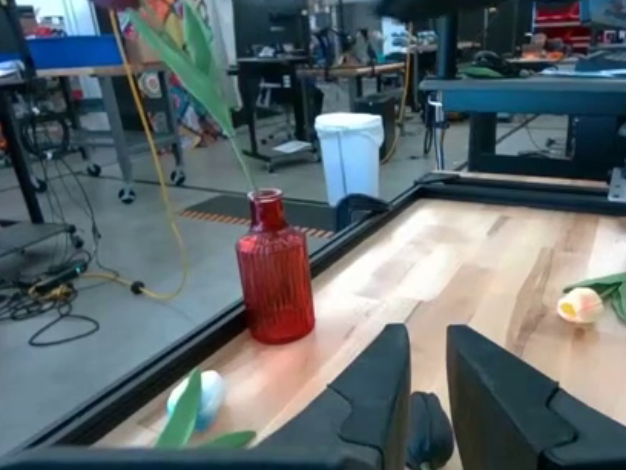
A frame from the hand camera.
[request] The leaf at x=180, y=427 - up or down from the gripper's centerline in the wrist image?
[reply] down
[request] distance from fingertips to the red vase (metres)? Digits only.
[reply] 0.309
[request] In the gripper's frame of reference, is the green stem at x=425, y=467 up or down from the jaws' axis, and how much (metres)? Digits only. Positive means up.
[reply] -0.156
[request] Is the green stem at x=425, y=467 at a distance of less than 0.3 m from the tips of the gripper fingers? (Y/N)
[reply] Y
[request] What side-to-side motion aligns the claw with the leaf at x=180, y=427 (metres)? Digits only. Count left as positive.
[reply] 0.135
